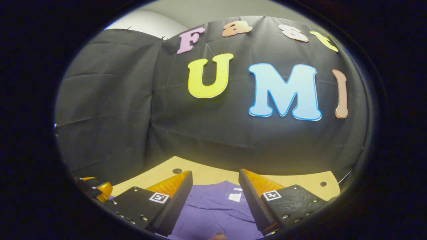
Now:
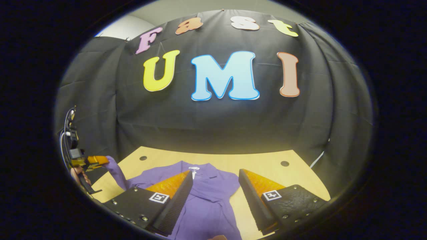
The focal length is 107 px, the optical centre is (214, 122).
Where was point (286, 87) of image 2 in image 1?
[339, 108]
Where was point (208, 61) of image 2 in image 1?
[269, 71]
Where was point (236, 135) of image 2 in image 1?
[290, 158]
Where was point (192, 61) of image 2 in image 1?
[250, 69]
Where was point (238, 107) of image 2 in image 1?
[298, 128]
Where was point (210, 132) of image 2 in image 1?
[265, 152]
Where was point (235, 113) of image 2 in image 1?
[295, 134]
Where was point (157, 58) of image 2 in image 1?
[205, 60]
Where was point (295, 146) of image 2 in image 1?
[333, 167]
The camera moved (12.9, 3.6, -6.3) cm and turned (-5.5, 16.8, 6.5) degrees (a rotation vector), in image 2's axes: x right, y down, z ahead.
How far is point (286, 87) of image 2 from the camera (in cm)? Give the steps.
Match in image 1: (339, 108)
Lens distortion: too large to triangulate
Depth by eye ≈ 42.4 cm
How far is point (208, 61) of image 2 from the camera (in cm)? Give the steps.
Match in image 1: (269, 71)
Lens distortion: too large to triangulate
Depth by eye ≈ 47.2 cm
